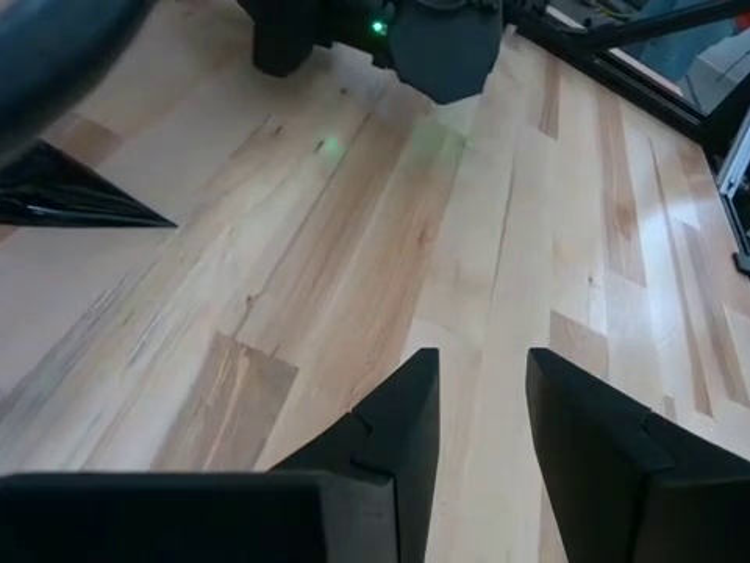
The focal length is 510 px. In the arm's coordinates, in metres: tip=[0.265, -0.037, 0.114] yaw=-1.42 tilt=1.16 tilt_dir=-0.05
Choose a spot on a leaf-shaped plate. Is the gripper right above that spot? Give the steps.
Leaf-shaped plate: at (55, 197)
Going straight down, the gripper lands at: (334, 547)
Gap right in the image ≈ -0.151 m
Gap up in the image ≈ 0.123 m
Image right, in the arm's axes = (cos(yaw), sin(yaw)) = (cos(-1.42), sin(-1.42)) = (0.150, -0.989)
Image up, in the arm's axes = (-sin(yaw), cos(yaw)) = (0.989, 0.150)
Move = gap right × image right + gap up × image up = -0.151 × (0.150, -0.989) + 0.123 × (0.989, 0.150) = (0.099, 0.168) m
Goal = tip + move = (0.265, -0.037) + (0.099, 0.168) = (0.364, 0.131) m
Distance to move = √(0.099² + 0.168²) = 0.195 m
Lined up (within 0.02 m)? 0.195 ≥ 0.02, so no
